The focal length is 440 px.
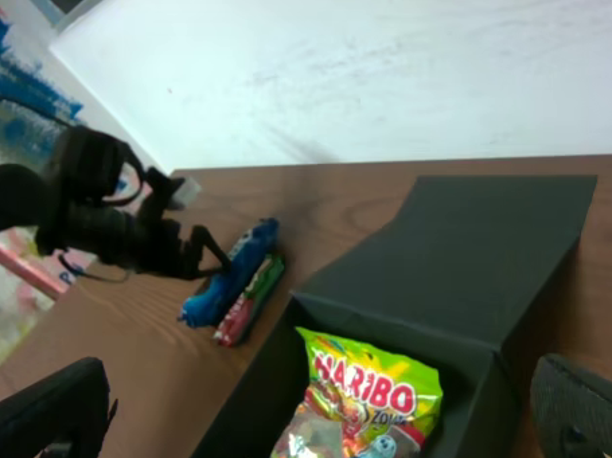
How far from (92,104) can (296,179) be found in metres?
0.750

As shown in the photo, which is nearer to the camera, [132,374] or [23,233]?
[132,374]

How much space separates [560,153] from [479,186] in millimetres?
95

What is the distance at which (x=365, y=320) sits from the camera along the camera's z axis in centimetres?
35.8

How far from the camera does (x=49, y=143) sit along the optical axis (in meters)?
1.100

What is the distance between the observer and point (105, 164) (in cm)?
47.4

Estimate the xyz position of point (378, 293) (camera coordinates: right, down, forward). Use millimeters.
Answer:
(63, 56, 376)

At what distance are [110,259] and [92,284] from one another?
1.501ft

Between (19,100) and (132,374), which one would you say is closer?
(132,374)

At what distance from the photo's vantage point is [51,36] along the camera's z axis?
105.9cm

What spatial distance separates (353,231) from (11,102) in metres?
0.953

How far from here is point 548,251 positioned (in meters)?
0.374

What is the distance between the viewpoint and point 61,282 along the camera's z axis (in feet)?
3.746

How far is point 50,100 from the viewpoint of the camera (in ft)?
3.647

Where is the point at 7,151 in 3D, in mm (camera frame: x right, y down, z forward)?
(-720, -188, 1058)

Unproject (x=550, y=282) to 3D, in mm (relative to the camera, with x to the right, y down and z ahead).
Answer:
(193, 42, 337)

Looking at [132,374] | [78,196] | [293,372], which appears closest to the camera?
[293,372]

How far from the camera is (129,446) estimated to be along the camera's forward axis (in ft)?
1.678

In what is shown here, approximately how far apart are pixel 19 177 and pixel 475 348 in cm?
41.1

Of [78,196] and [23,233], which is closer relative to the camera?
[78,196]

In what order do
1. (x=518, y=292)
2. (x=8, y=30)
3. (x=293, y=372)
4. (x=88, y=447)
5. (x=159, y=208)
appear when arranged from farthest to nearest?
1. (x=8, y=30)
2. (x=159, y=208)
3. (x=293, y=372)
4. (x=518, y=292)
5. (x=88, y=447)

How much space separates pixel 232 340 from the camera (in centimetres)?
51.4

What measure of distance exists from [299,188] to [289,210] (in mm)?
49
